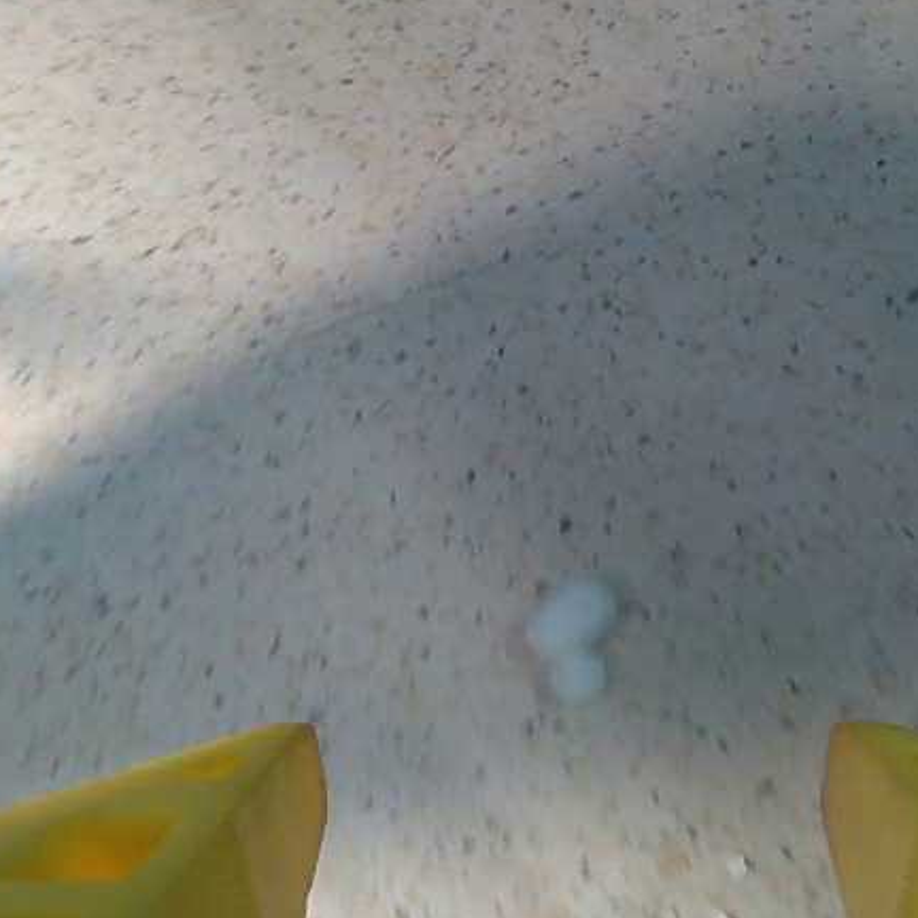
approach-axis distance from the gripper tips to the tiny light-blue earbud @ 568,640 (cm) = 8
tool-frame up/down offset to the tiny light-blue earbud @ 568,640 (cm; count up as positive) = -4
